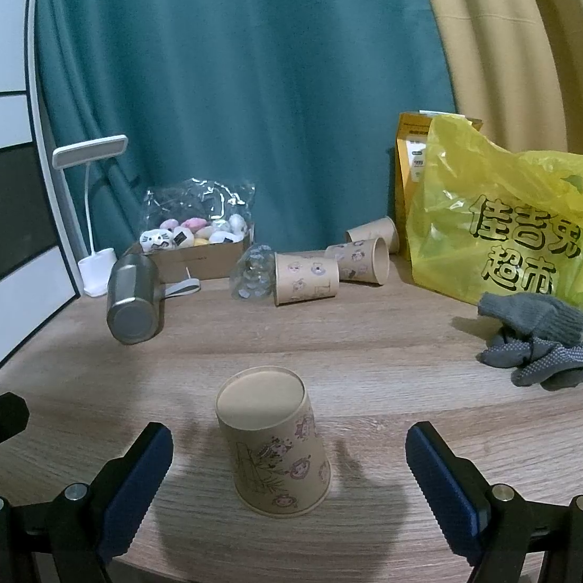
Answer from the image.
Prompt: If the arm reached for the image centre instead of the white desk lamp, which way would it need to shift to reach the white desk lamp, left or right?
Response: left

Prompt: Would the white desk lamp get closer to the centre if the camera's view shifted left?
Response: yes

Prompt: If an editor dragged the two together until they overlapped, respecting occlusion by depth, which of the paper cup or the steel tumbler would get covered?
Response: the steel tumbler

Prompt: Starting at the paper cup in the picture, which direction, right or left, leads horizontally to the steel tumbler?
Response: left

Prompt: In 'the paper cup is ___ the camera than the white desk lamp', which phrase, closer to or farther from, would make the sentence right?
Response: closer to

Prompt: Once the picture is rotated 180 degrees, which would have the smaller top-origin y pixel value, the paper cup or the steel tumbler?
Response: the paper cup

